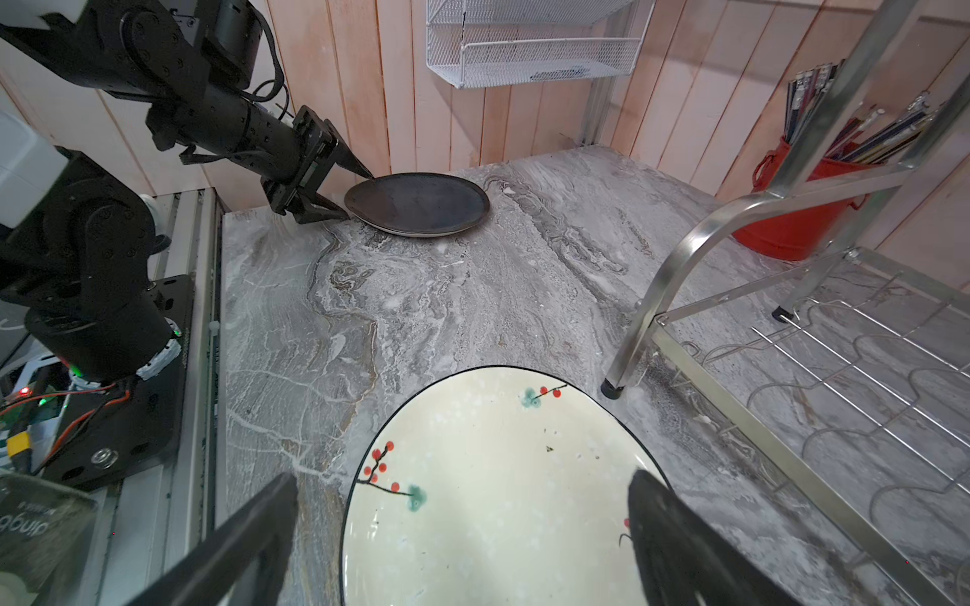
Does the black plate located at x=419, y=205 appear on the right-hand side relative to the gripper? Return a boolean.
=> false
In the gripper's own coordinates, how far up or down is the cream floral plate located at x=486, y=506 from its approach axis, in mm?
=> down by 116 mm
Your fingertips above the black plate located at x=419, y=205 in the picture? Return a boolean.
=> false
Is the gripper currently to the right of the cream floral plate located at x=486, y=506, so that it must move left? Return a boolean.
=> false
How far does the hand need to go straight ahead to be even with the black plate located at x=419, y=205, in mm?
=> about 429 mm
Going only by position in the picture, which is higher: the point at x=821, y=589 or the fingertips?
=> the fingertips
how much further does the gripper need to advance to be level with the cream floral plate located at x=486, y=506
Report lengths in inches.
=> about 2.8 in
